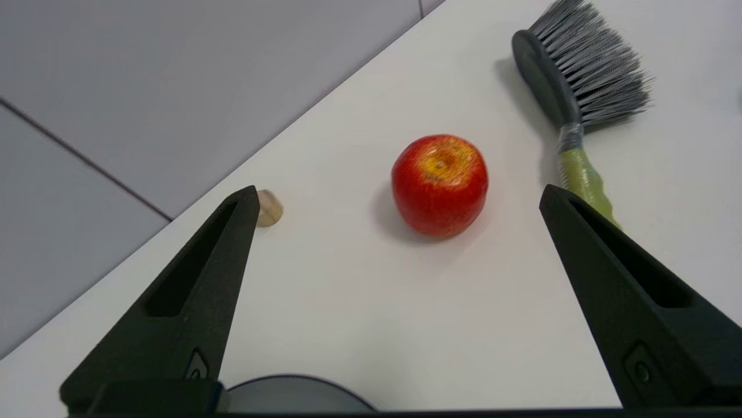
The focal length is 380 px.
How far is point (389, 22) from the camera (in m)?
0.480
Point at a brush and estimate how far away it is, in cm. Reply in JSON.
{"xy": [571, 110], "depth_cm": 31.8}
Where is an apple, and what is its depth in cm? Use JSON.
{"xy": [439, 184], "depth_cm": 27.8}
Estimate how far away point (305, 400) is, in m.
0.270
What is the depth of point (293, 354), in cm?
30.9
